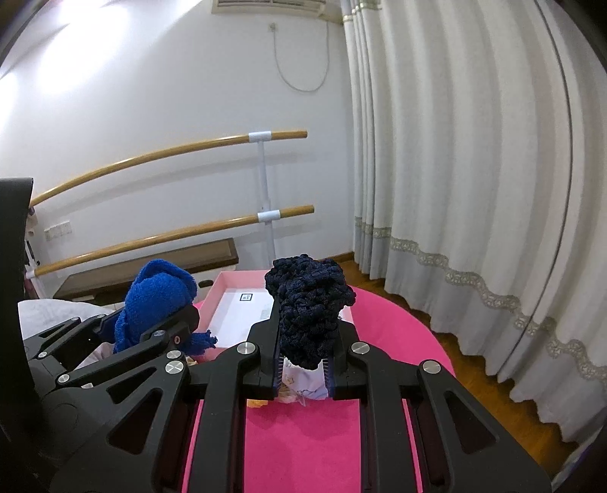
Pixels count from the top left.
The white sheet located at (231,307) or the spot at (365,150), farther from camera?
the spot at (365,150)
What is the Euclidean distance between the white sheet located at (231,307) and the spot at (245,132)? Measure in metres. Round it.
1.27m
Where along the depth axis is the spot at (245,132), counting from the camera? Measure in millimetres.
1384mm
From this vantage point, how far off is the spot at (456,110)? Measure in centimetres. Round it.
77cm
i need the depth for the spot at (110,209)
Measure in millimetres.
1191mm
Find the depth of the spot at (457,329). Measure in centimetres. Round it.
104cm
